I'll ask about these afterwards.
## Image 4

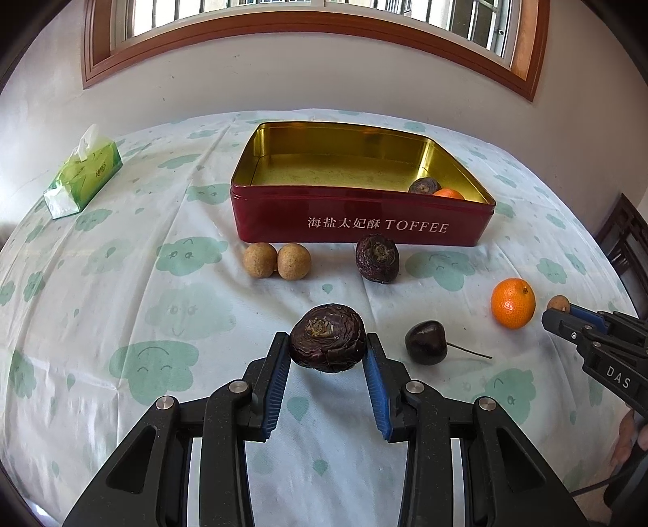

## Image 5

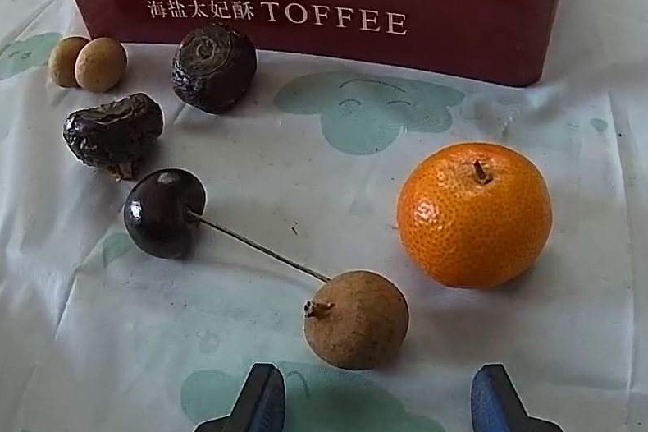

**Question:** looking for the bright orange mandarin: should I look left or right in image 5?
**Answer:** right

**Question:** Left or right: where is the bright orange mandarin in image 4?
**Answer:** right

